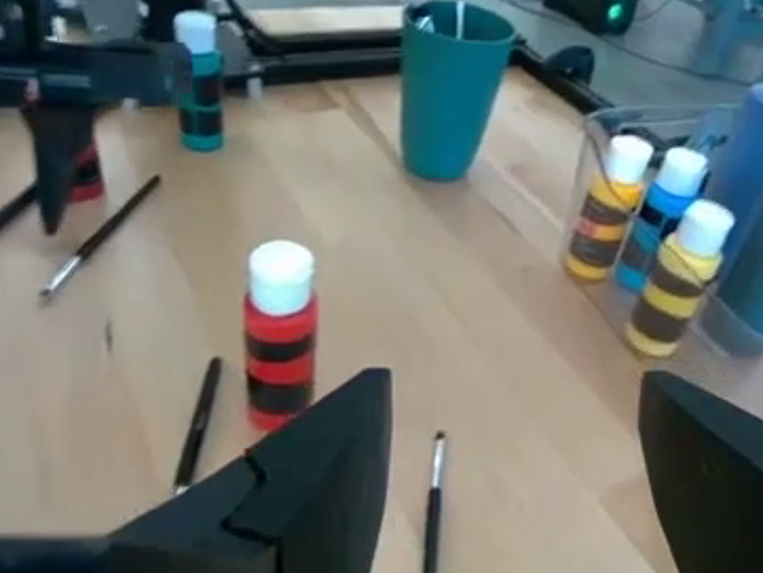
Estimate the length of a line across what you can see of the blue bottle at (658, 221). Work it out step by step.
Actual span ≈ 10.3 cm
Endpoints: (626, 288), (693, 151)
Span in the image = √((693 − 626)² + (288 − 151)²) = 153 px
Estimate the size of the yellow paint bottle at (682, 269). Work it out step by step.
Actual span ≈ 10.3 cm
Endpoints: (642, 351), (716, 203)
Span in the image = √((716 − 642)² + (351 − 203)²) = 165 px
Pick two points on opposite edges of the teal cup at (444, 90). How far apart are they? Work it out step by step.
Actual span ≈ 7.2 cm
Endpoints: (403, 90), (498, 92)
Span in the image = √((498 − 403)² + (92 − 90)²) = 95 px
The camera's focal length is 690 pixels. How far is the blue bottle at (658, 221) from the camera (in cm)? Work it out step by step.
Depth = focal length × actual span / span in the image = 690 × 10.3 / 153 = 46.5 cm
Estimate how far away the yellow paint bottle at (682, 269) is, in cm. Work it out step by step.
Depth = focal length × actual span / span in the image = 690 × 10.3 / 165 = 43.1 cm
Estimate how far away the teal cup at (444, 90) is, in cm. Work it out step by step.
Depth = focal length × actual span / span in the image = 690 × 7.2 / 95 = 52.3 cm
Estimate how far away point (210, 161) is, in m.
0.531
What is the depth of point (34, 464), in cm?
31.2
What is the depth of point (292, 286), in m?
0.296
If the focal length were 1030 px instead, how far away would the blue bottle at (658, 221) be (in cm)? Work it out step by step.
Depth = focal length × actual span / span in the image = 1030 × 10.3 / 153 = 69.3 cm
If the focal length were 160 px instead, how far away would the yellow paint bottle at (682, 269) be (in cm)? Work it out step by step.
Depth = focal length × actual span / span in the image = 160 × 10.3 / 165 = 10.0 cm
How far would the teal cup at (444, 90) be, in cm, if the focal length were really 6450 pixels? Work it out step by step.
Depth = focal length × actual span / span in the image = 6450 × 7.2 / 95 = 488.8 cm
